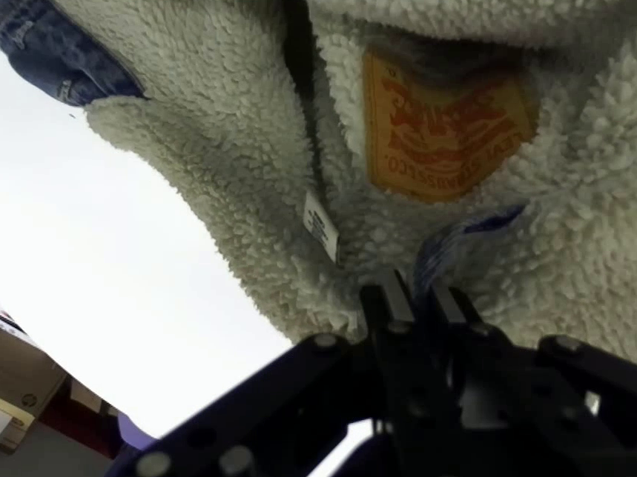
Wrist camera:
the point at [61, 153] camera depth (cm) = 64.1
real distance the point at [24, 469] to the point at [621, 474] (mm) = 2431
